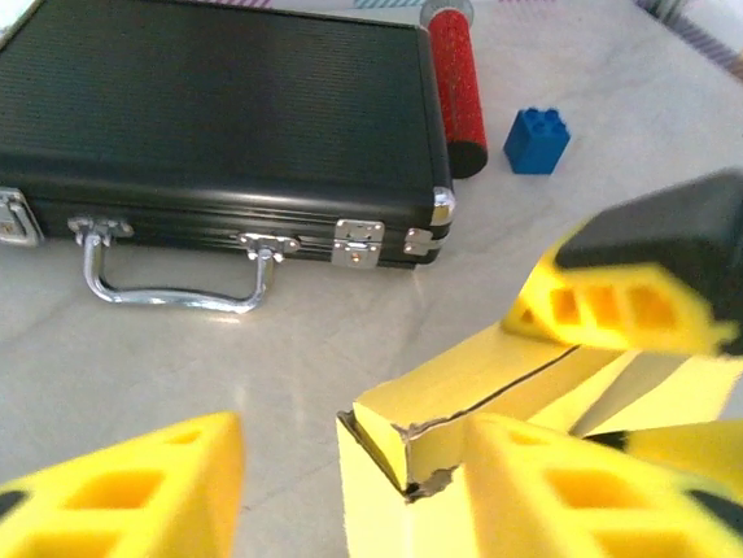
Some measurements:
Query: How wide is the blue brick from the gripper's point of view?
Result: 4.2 centimeters.
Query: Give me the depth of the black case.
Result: 29.4 centimeters.
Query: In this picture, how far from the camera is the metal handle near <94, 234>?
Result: 27.9 centimeters.
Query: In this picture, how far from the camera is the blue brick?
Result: 37.3 centimeters.
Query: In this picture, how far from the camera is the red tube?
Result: 45.0 centimeters.
